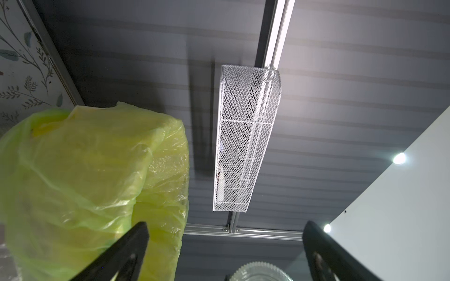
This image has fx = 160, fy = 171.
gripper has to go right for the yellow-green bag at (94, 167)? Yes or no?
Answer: No.
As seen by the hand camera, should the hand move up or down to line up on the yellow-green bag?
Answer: Up.
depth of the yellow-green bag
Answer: 12.6 centimetres.
